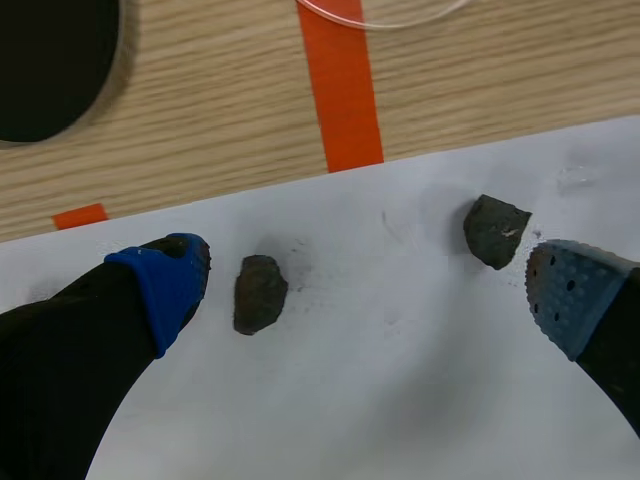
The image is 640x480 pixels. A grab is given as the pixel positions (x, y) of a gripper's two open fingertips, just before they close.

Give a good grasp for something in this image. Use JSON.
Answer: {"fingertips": [[449, 273], [523, 172]]}

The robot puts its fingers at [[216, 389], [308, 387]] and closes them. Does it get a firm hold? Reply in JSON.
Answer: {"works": false, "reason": "misses"}

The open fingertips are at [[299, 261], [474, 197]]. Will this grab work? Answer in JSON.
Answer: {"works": false, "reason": "misses"}

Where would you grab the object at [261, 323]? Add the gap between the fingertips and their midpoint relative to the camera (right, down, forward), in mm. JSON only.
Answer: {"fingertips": [[209, 284], [314, 299]], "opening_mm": 41, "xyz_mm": [-24, 18, 154]}

